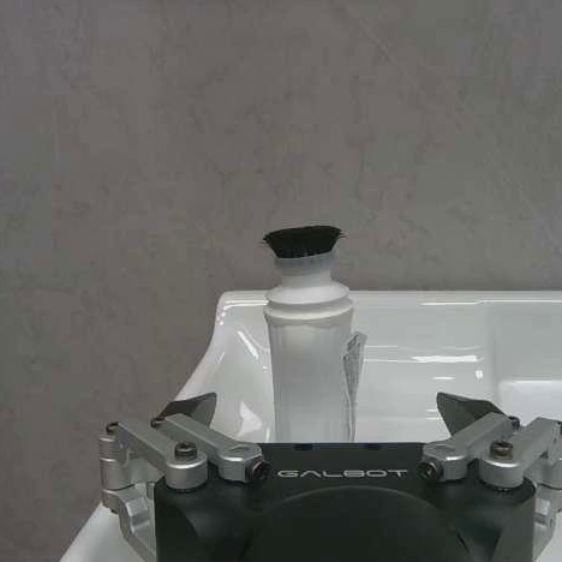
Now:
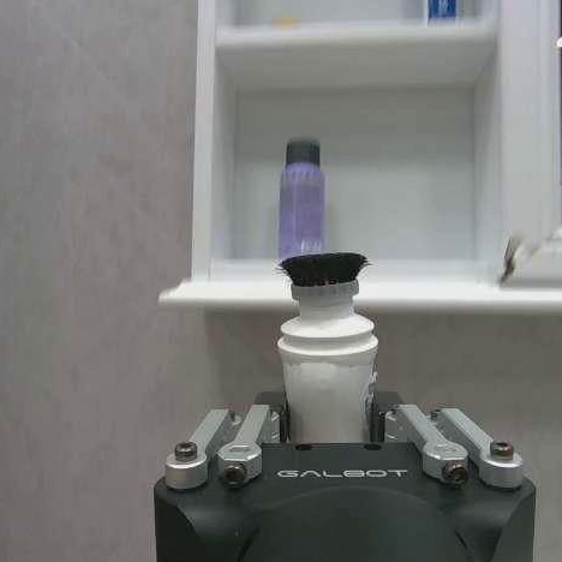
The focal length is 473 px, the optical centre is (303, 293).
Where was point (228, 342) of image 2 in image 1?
out of view
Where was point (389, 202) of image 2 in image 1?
out of view
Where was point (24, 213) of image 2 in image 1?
out of view
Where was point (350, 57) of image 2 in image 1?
out of view
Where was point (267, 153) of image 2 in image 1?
out of view
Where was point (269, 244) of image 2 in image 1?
out of view
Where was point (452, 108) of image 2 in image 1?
out of view
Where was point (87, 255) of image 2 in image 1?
out of view
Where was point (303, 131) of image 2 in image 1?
out of view
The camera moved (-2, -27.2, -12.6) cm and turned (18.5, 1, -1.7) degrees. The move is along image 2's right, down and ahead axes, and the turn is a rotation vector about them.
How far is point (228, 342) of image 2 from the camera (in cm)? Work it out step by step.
Match in image 1: out of view, so can't triangulate
Estimated depth ~ 54.0 cm
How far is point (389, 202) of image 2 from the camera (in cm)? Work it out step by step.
Match in image 1: out of view, so can't triangulate
Estimated depth ~ 52.8 cm
